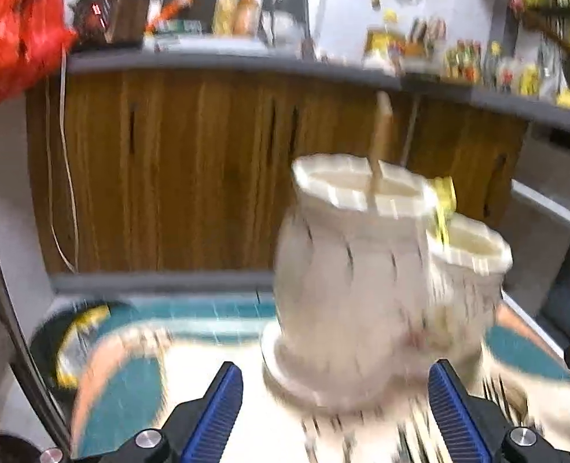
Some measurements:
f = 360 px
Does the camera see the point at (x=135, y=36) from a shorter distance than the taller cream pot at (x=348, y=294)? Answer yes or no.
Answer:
No.
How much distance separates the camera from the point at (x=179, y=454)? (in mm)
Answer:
Around 68 mm.
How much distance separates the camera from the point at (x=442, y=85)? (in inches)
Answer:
Around 33.2 in.
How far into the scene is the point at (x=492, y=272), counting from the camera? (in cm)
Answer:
Around 20.2 cm.
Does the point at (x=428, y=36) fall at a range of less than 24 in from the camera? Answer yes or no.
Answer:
No.
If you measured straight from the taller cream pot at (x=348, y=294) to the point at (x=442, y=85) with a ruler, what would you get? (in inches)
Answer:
Around 34.6 in.
